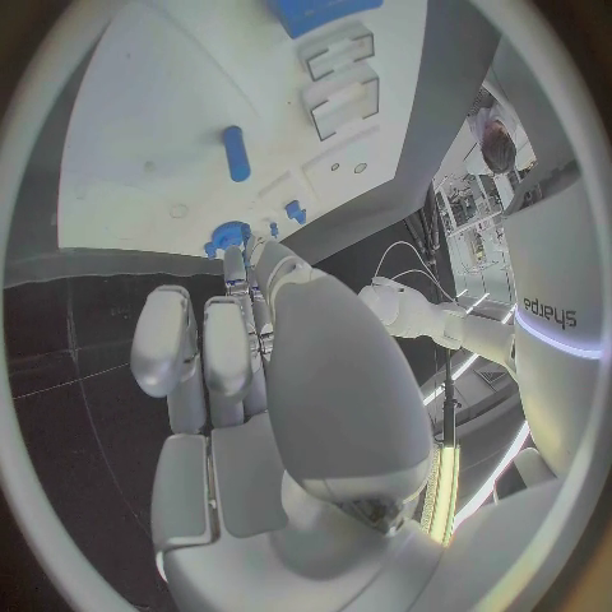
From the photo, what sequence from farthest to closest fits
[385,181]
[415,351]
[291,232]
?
1. [415,351]
2. [291,232]
3. [385,181]

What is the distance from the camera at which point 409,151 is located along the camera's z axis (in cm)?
21.7

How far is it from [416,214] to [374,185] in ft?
1.84

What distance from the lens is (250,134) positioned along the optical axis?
0.425 ft

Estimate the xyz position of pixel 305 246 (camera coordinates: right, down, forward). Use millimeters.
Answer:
(16, -142, 507)

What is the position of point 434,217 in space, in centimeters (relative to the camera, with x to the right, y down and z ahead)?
(57.0, -30.0, 56.3)

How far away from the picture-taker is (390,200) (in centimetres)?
40.8

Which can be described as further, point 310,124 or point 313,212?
point 313,212

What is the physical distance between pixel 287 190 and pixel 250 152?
89 millimetres

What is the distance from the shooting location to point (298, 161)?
0.19 m

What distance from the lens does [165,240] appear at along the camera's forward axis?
0.671ft

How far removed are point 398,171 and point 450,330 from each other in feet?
1.33

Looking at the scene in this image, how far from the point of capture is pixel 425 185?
375 millimetres

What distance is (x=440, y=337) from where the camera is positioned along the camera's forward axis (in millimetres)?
422

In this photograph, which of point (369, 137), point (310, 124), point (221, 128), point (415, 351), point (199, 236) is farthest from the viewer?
point (415, 351)

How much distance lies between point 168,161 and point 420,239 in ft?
2.83

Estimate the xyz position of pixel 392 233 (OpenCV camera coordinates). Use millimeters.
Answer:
(413, -257, 682)

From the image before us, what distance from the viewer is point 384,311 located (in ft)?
1.21

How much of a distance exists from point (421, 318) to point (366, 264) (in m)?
0.37

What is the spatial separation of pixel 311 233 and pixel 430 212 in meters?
0.57

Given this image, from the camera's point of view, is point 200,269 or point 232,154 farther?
point 200,269

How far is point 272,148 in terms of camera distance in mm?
156

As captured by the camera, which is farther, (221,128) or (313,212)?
(313,212)
